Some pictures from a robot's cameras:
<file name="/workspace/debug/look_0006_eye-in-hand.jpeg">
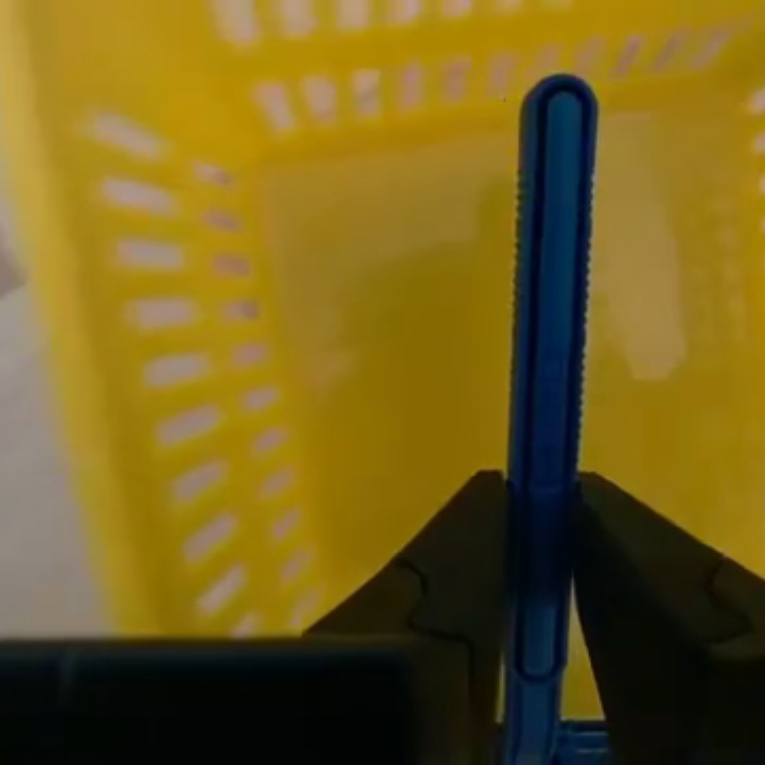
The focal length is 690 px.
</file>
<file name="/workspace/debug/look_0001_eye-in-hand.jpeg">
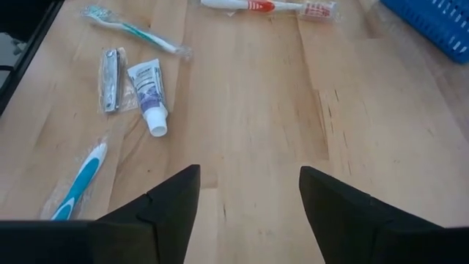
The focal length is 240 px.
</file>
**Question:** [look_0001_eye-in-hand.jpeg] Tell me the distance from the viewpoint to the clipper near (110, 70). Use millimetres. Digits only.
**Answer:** 256

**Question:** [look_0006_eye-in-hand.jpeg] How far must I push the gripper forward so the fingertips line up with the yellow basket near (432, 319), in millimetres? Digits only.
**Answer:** 26

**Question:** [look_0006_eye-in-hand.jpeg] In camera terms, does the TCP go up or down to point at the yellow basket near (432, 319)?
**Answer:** up

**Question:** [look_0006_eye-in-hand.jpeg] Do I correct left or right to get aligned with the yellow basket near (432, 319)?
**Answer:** left

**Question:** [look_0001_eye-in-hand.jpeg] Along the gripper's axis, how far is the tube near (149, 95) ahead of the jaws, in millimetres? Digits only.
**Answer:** 123

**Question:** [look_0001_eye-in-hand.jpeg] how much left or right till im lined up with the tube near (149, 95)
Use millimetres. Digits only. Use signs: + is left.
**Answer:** 88

